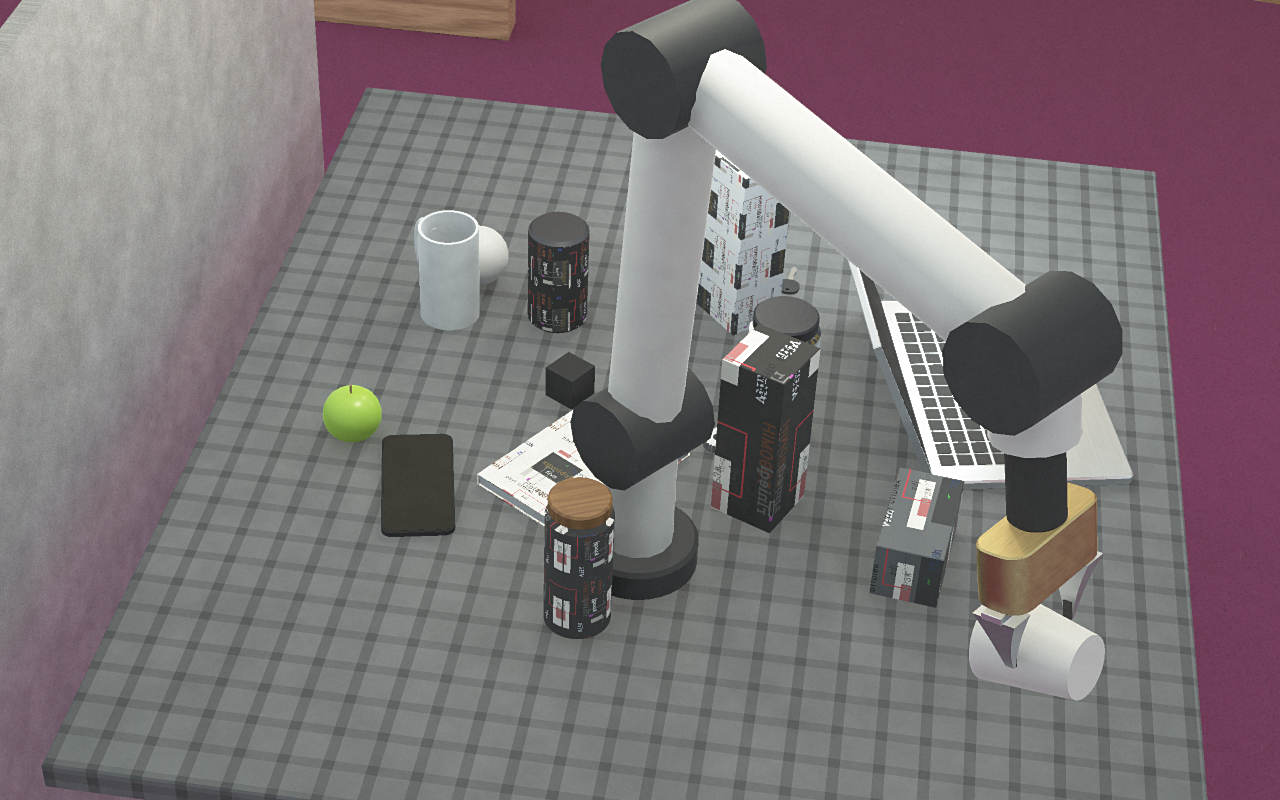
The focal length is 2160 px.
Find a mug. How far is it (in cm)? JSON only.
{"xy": [448, 269], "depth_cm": 232.3}
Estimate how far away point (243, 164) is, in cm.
249.5
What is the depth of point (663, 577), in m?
2.036
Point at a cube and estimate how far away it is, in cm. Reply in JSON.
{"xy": [570, 380], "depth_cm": 225.2}
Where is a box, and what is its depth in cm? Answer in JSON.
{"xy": [764, 427], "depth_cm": 205.9}
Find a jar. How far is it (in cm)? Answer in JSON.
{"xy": [578, 558], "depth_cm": 193.6}
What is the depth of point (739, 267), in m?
2.328
